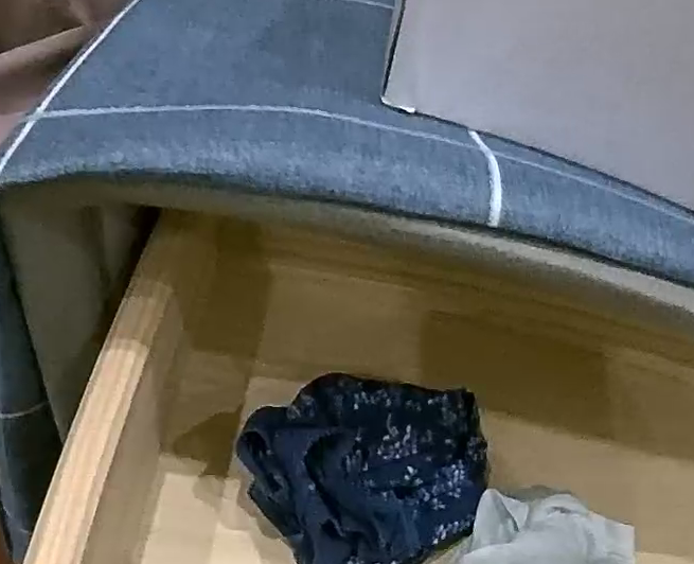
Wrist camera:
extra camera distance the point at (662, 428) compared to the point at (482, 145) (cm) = 13.6
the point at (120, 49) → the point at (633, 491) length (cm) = 29.4
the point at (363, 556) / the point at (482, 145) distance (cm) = 14.7
